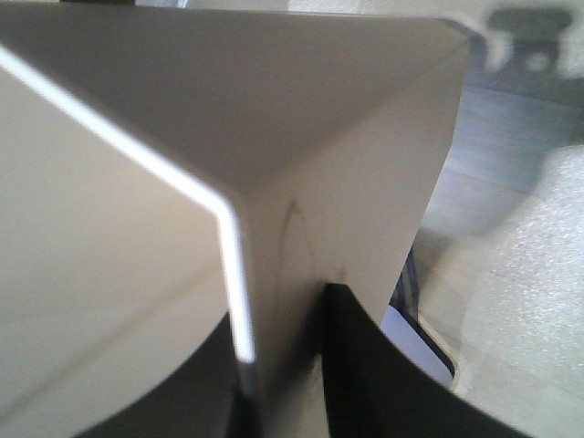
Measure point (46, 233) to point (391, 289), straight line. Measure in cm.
~21.2 cm.
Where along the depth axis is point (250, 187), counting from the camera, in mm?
~81 mm.
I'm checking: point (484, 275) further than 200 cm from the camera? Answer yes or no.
No.
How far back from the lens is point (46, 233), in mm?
~280 mm.
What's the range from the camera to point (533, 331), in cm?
~69.3 cm.
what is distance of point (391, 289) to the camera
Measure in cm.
~26.1 cm.
